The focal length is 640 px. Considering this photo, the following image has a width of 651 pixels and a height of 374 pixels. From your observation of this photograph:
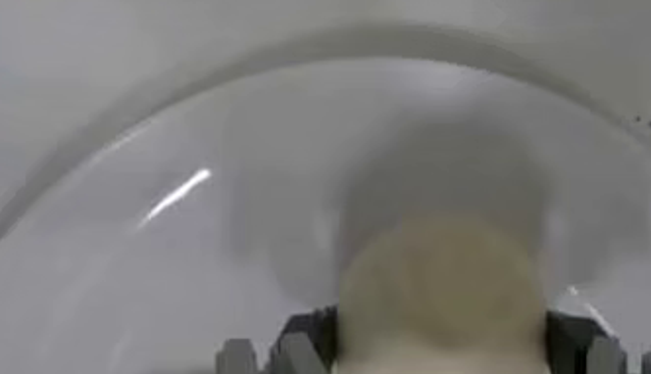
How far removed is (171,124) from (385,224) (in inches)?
3.34

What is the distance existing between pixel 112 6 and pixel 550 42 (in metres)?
0.175

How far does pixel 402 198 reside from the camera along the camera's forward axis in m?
0.239

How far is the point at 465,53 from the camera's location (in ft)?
0.831

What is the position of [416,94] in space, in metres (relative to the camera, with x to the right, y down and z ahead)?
(0.034, -0.034, 0.234)

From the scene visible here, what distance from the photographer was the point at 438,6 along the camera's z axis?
0.256 metres

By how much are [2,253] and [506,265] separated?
6.77 inches

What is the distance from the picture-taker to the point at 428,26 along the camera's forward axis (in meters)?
0.255

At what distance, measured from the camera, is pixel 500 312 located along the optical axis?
0.695ft

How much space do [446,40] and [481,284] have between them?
0.101 meters

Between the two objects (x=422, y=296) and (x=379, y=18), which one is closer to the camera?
(x=422, y=296)

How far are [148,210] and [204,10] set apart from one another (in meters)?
0.082

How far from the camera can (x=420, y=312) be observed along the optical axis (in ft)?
0.706

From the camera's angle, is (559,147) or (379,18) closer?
(559,147)

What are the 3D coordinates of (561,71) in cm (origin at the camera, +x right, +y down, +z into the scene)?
(9.6, -4.7, 25.1)

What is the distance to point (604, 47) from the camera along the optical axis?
0.825 feet

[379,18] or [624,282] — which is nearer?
[624,282]

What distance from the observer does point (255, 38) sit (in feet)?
0.845

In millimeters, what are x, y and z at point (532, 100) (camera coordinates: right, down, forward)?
(77, -32, 230)

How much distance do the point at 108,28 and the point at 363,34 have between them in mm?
99

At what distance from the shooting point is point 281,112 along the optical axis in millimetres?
238
